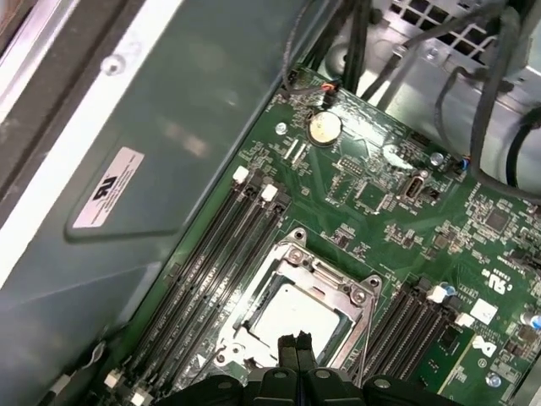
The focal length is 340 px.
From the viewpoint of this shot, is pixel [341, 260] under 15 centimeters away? nope
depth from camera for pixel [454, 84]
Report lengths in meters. 0.226 meters
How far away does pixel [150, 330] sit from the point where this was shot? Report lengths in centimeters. 21.5 centimeters
